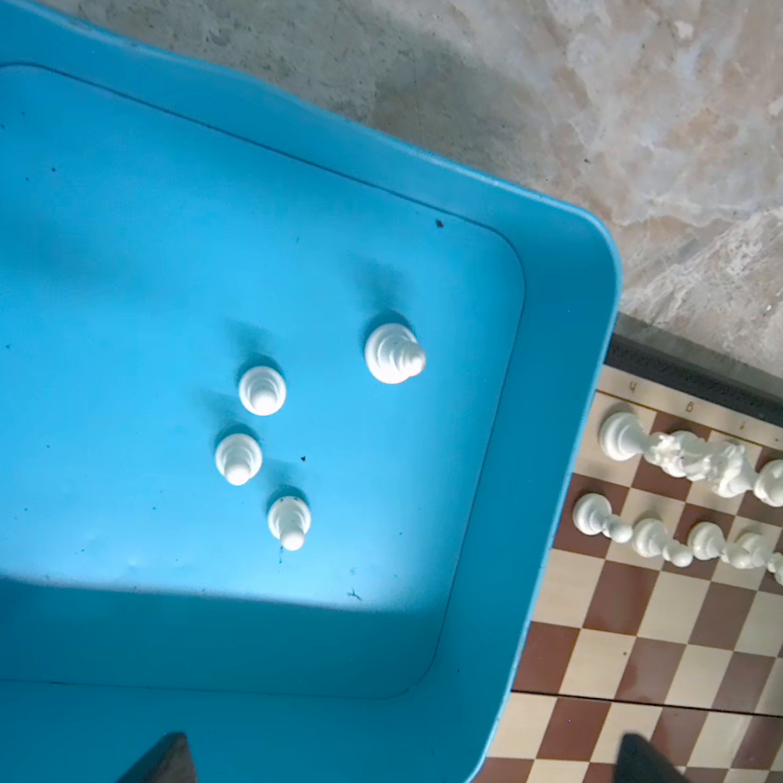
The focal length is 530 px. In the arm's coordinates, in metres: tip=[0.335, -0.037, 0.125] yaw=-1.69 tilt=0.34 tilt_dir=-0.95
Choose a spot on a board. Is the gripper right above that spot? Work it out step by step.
Board: at (752, 672)
Going straight down, the gripper lands at: (321, 526)
Offset right in the picture: about 0.214 m
Offset up in the picture: about -0.090 m
Picture right, in the arm's axes = (cos(yaw), sin(yaw)) = (cos(-1.69), sin(-1.69)) = (-0.119, -0.993)
Picture up, in the arm's axes = (-sin(yaw), cos(yaw)) = (0.993, -0.119)
Move = offset right * picture right + offset up * picture up = 0.214 * (-0.119, -0.993) + (-0.090) * (0.993, -0.119) = (-0.115, -0.202) m
New position = tip + move = (0.335, -0.037) + (-0.115, -0.202) = (0.220, -0.239) m
Distance to move = sqrt((-0.115)^2 + (-0.202)^2) = 0.232 m
Lined up (within 0.02 m)? 0.232 >= 0.02, so no
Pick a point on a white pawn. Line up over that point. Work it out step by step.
White pawn: at (596, 519)
Going straight down, the gripper lands at: (321, 526)
Offset right in the picture: about 0.105 m
Offset up in the picture: about 0.001 m
Picture right, in the arm's axes = (cos(yaw), sin(yaw)) = (cos(-1.69), sin(-1.69)) = (-0.119, -0.993)
Picture up, in the arm's axes = (-sin(yaw), cos(yaw)) = (0.993, -0.119)
Move = offset right * picture right + offset up * picture up = 0.105 * (-0.119, -0.993) + 0.001 * (0.993, -0.119) = (-0.012, -0.104) m
New position = tip + move = (0.335, -0.037) + (-0.012, -0.104) = (0.323, -0.141) m
Distance to move = sqrt((-0.012)^2 + (-0.104)^2) = 0.105 m
Lined up to begin with (within 0.02 m)? 0.105 >= 0.02, so no
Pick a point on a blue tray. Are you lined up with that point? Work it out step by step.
Blue tray: at (82, 224)
Going straight down, the gripper lands at: (321, 526)
Offset right in the picture: about -0.068 m
Offset up in the picture: about 0.098 m
Picture right, in the arm's axes = (cos(yaw), sin(yaw)) = (cos(-1.69), sin(-1.69)) = (-0.119, -0.993)
Picture up, in the arm's axes = (-sin(yaw), cos(yaw)) = (0.993, -0.119)
Move = offset right * picture right + offset up * picture up = -0.068 * (-0.119, -0.993) + 0.098 * (0.993, -0.119) = (0.105, 0.056) m
New position = tip + move = (0.335, -0.037) + (0.105, 0.056) = (0.440, 0.019) m
Distance to move = sqrt(0.105^2 + 0.056^2) = 0.119 m
Lined up (within 0.02 m)? 0.119 >= 0.02, so no
